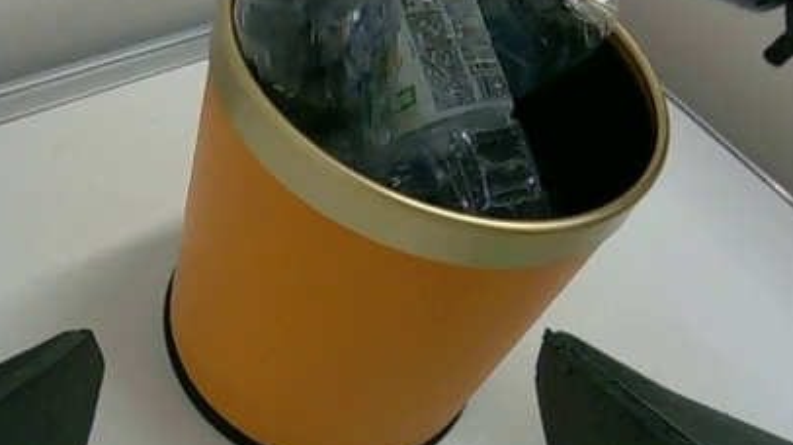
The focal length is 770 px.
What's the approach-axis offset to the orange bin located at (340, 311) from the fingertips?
12.7 centimetres
